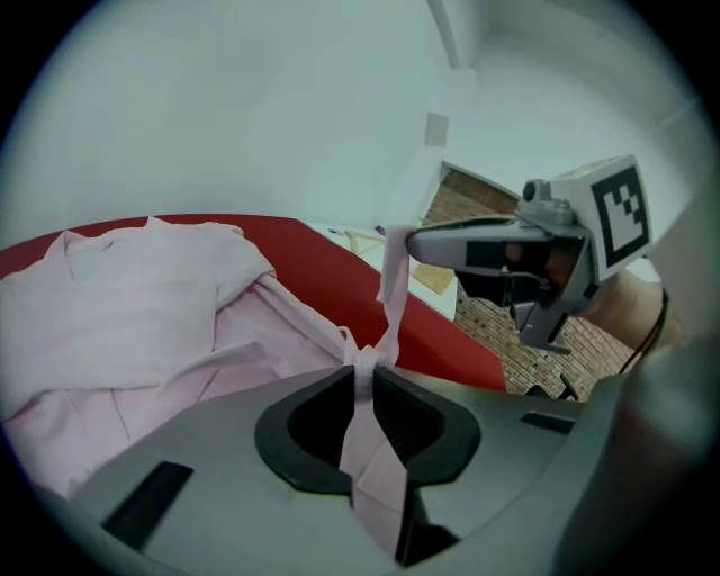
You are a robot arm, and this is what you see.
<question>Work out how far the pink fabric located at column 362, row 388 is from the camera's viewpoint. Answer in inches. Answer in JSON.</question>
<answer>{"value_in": 3.8}</answer>
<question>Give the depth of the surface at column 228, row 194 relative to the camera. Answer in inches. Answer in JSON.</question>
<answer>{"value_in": 14.4}</answer>
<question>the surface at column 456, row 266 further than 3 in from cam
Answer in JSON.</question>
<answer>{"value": true}</answer>
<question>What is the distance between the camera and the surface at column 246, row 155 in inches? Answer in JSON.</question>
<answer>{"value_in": 13.4}</answer>
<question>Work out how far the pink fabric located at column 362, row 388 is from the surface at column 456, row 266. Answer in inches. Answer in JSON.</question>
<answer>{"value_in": 4.1}</answer>
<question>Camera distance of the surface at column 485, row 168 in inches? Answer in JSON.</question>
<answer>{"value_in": 33.2}</answer>
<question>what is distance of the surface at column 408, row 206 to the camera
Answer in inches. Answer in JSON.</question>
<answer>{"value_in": 43.1}</answer>
